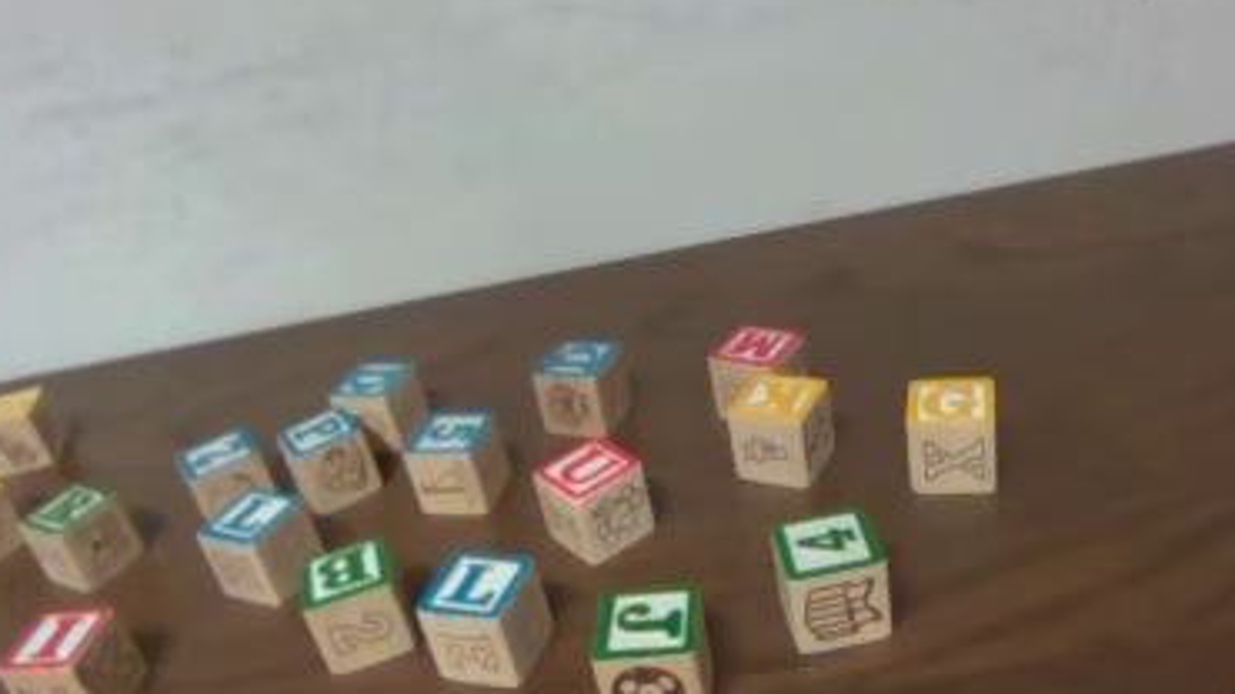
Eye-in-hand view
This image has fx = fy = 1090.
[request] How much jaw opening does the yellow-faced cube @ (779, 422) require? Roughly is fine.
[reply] 4 cm
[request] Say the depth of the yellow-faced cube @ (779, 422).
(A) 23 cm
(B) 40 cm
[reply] B
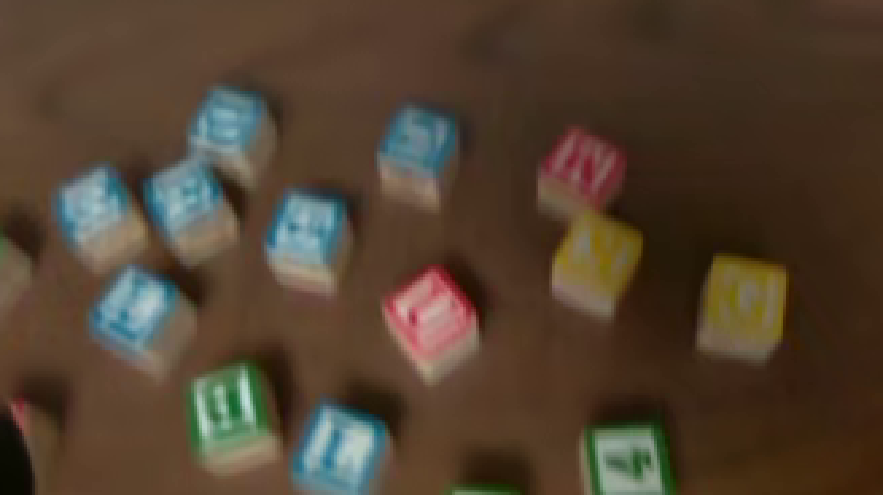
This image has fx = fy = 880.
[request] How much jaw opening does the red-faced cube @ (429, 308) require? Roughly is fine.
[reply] 3 cm
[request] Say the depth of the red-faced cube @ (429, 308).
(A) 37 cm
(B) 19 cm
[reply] A
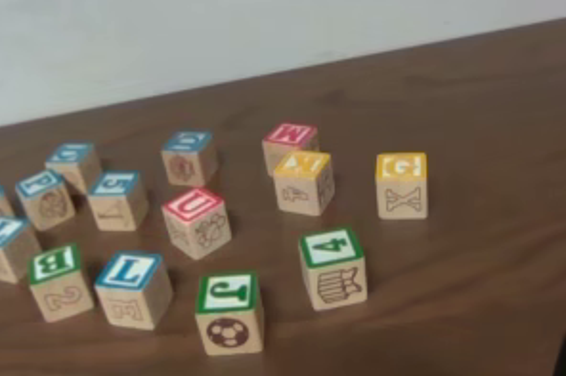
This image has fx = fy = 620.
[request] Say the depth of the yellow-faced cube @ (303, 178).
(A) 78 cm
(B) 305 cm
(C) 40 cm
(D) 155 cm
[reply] C
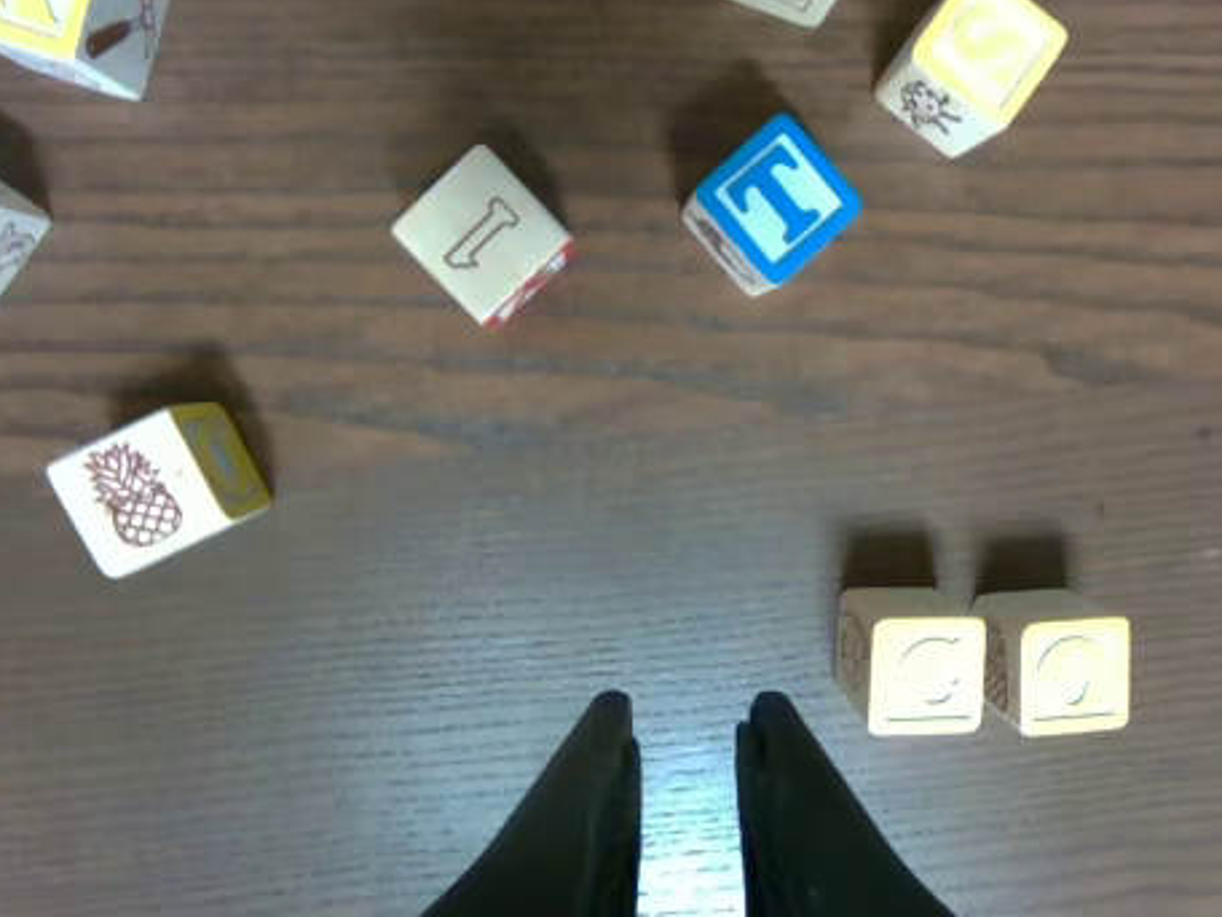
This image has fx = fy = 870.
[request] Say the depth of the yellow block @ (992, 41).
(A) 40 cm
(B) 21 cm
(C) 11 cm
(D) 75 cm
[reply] B
